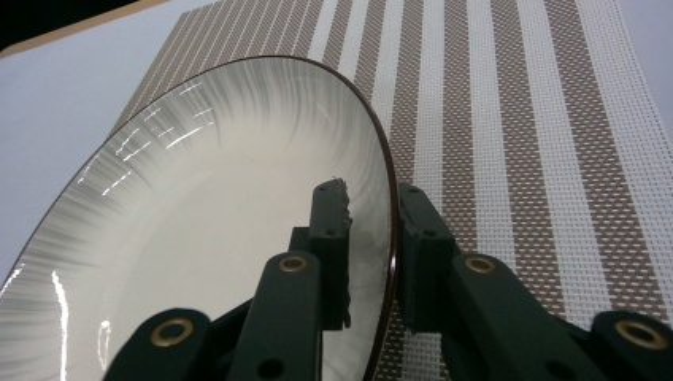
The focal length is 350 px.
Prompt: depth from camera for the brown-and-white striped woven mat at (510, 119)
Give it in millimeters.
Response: About 136 mm

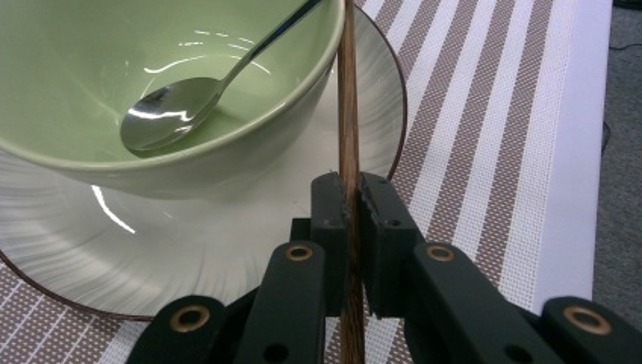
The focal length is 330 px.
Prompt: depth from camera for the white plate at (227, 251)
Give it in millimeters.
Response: About 136 mm

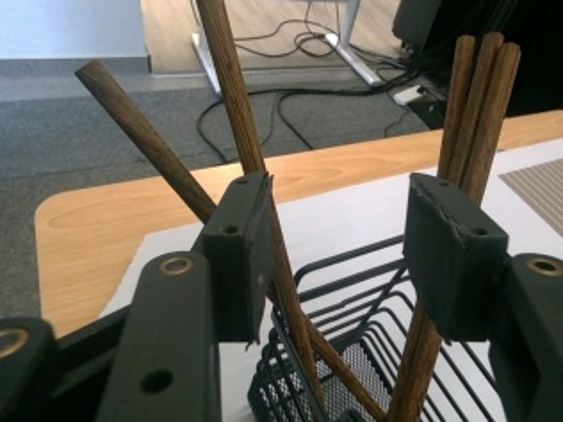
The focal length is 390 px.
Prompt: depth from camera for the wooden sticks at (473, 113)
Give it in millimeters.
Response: About 152 mm

